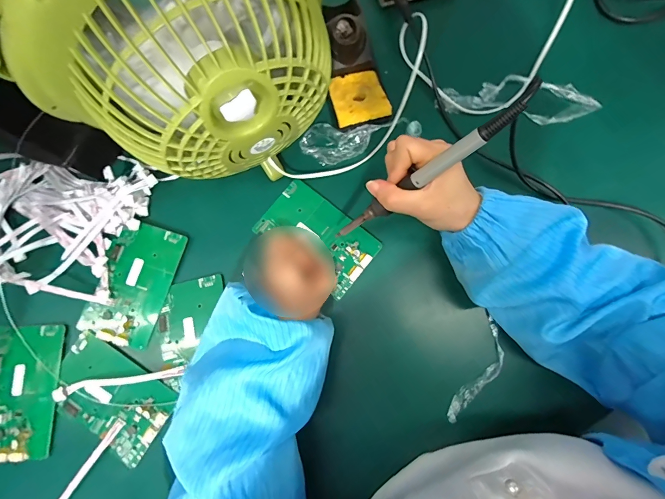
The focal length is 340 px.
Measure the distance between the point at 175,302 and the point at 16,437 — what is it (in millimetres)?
200

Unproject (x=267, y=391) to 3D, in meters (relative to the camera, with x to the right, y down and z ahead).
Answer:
(-0.054, 0.120, 0.298)

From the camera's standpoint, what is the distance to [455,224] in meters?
0.29

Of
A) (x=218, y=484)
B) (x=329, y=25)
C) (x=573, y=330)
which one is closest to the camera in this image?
(x=218, y=484)

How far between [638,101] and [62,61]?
0.67 meters

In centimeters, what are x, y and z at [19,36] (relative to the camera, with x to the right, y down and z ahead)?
(-19.5, -13.3, 22.1)

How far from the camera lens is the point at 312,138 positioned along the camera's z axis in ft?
1.36

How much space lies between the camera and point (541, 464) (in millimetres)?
238

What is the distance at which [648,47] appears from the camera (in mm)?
418

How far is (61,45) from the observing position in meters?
0.23

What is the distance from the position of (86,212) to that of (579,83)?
0.71 metres

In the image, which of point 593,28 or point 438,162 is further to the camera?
point 593,28

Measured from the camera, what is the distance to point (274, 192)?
413mm

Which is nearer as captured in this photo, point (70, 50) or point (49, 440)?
point (70, 50)

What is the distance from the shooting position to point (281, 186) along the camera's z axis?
41.2cm

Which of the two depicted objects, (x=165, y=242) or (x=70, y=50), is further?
(x=165, y=242)

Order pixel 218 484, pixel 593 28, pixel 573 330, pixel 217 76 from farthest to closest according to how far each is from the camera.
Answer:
pixel 593 28
pixel 573 330
pixel 218 484
pixel 217 76

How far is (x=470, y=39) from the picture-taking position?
48.3 centimetres

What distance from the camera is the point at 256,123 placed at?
0.27 meters

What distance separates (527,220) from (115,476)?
18.62 inches

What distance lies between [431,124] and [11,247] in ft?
1.70

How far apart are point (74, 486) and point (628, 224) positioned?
26.18 inches

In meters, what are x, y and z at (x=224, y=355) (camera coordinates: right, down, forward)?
(-0.099, 0.097, 0.325)
